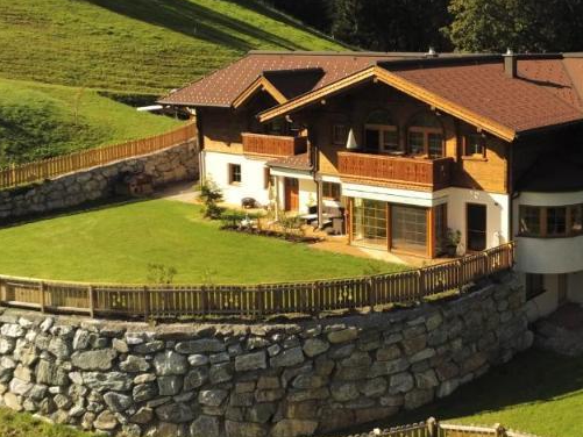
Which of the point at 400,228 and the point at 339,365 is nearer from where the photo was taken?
the point at 339,365

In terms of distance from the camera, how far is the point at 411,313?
22.1 m

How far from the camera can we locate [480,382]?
76.8ft

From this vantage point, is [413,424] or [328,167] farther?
[328,167]

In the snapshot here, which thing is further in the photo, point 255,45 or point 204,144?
point 255,45

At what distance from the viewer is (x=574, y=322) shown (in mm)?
26479

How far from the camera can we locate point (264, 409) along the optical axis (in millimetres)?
21652

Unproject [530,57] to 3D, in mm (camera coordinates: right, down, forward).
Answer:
(10289, -6946, 31430)

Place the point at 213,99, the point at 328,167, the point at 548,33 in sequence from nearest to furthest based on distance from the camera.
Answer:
the point at 328,167
the point at 213,99
the point at 548,33

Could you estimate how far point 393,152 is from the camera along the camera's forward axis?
27805 mm

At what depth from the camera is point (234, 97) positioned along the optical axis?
3492 cm

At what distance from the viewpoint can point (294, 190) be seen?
32950mm

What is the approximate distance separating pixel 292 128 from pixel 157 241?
321 inches

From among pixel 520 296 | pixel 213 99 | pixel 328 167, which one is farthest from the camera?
pixel 213 99

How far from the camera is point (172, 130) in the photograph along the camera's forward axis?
4029 cm

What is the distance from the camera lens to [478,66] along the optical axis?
28.6m

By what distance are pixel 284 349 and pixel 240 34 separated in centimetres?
5060

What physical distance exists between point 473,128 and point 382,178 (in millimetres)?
3569

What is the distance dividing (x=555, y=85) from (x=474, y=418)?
45.3 ft

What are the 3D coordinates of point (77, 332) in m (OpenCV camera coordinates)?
(-5.58, 2.95, 22.26)

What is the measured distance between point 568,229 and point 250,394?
11735 mm

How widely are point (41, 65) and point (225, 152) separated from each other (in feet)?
67.4

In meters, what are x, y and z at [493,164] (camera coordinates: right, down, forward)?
(6.74, -1.79, 24.73)
